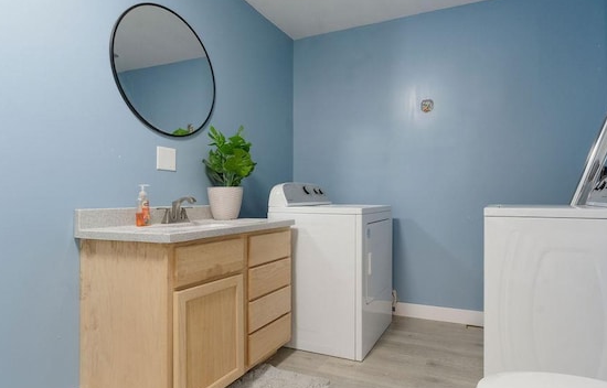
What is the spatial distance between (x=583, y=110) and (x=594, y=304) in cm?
160

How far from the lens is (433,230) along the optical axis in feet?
8.85

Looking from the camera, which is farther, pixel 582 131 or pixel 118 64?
pixel 582 131

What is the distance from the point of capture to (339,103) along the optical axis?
10.1 ft

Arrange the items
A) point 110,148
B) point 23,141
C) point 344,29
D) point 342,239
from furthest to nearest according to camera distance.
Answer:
point 344,29
point 342,239
point 110,148
point 23,141

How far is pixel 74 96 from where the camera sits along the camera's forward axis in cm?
151

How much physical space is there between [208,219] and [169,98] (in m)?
0.74

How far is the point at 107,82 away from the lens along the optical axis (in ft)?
5.40

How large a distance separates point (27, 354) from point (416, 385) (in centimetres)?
172

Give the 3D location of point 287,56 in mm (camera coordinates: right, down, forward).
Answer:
(-144, -1256, 3194)

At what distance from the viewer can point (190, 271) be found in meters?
1.36

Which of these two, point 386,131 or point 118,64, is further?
point 386,131

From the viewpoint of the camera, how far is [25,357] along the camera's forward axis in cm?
133

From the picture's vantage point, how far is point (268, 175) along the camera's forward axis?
9.50 feet

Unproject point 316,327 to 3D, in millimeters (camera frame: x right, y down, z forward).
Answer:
(81, 840, 2122)

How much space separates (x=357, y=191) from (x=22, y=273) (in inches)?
89.5

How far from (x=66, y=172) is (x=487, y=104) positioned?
105 inches

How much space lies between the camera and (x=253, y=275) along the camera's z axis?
1.73 m

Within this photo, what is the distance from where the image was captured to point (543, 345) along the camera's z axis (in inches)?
54.5

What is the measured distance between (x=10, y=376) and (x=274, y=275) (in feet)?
3.74

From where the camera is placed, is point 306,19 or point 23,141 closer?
point 23,141

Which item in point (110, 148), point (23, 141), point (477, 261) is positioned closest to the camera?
point (23, 141)

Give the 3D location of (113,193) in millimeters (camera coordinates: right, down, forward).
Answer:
(-902, -1, 1652)
